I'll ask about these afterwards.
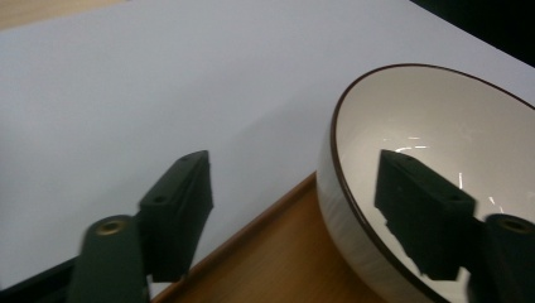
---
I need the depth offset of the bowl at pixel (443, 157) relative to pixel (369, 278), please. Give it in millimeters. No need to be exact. Roughly 55 mm
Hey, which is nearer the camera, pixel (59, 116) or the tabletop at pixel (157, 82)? Pixel (59, 116)
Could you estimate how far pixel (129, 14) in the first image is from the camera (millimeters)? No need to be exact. Roughly 228 mm
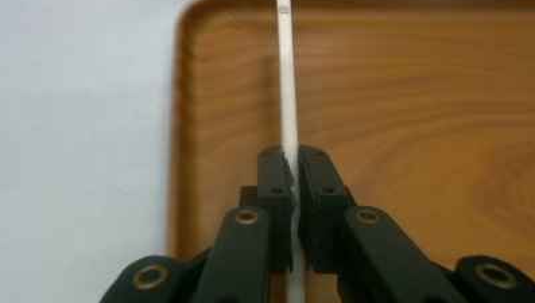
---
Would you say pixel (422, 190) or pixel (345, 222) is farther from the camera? Pixel (422, 190)
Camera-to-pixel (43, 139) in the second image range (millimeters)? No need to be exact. Roughly 123 mm
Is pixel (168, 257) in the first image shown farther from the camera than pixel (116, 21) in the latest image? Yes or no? No
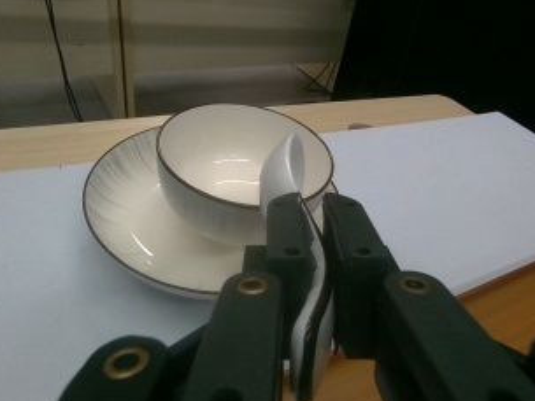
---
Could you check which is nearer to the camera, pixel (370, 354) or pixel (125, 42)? Pixel (370, 354)
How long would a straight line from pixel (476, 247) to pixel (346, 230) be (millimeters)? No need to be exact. Roughly 288 mm
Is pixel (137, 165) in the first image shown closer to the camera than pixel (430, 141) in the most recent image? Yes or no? Yes
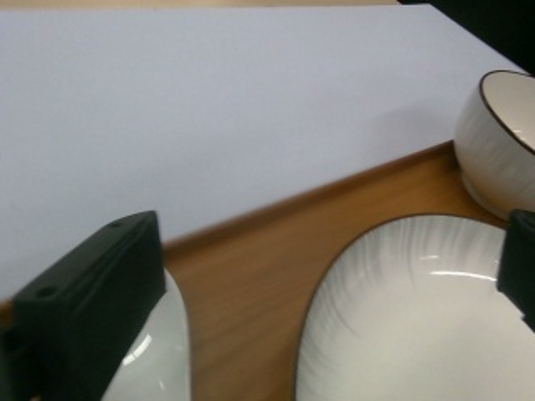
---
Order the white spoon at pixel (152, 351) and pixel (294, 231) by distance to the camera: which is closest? The white spoon at pixel (152, 351)
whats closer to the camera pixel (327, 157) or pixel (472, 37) Pixel (327, 157)
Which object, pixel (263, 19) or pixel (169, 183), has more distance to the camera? Pixel (263, 19)
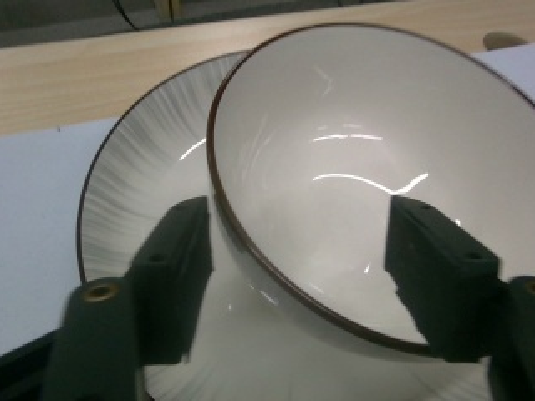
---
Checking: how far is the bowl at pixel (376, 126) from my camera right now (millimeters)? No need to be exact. Roughly 153 mm
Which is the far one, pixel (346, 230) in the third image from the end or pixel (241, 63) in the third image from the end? Pixel (241, 63) in the third image from the end
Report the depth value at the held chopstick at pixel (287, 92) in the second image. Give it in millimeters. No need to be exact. Roughly 107 mm
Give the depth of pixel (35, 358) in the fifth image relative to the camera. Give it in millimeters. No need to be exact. Roughly 58 mm
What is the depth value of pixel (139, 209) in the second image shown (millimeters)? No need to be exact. Roughly 113 mm
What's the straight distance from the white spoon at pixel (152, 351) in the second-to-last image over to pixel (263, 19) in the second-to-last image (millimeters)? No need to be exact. Roughly 311 mm
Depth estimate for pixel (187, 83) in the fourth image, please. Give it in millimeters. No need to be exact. Roughly 252 mm
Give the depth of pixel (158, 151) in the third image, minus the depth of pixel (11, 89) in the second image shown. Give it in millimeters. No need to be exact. 86 mm
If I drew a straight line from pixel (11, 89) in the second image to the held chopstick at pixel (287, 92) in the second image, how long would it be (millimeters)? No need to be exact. Roughly 132 mm
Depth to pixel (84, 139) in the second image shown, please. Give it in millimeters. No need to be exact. Roughly 125 mm
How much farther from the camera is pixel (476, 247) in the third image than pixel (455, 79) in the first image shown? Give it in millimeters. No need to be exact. 183 mm
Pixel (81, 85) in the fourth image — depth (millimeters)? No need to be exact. Roughly 226 mm
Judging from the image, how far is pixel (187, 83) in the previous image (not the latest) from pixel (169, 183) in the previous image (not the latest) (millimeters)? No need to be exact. Roughly 91 mm
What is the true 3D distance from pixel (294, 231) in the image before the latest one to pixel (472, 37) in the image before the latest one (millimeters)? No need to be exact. Roughly 444 mm
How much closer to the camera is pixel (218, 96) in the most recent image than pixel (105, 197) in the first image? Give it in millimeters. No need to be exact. 33 mm
